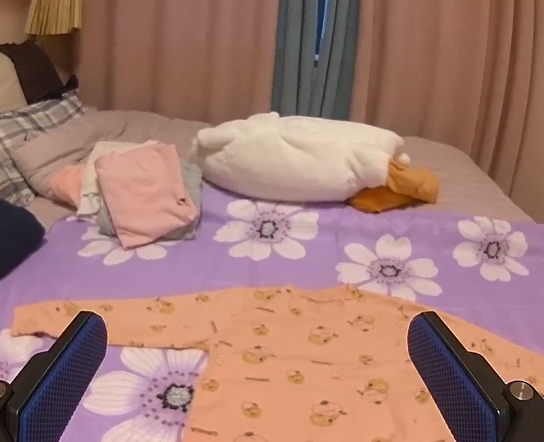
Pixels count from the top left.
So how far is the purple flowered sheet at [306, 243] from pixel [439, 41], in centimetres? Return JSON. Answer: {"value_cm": 118.4}
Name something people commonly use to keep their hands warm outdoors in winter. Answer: Gloves or mittens
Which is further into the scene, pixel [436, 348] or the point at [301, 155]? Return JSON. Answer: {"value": "point at [301, 155]"}
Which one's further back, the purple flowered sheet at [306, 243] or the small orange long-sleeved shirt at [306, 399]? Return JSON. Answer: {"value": "purple flowered sheet"}
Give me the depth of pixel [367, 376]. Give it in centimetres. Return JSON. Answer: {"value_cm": 47.6}
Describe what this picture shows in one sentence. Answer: An orange long-sleeved shirt with a small printed pattern lies spread out on a purple flowered sheet on a bed, with folded clothes and a bulky white item behind it and two gripper fingers in the foreground.
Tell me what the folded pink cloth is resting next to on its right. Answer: A bulky white, soft-looking item
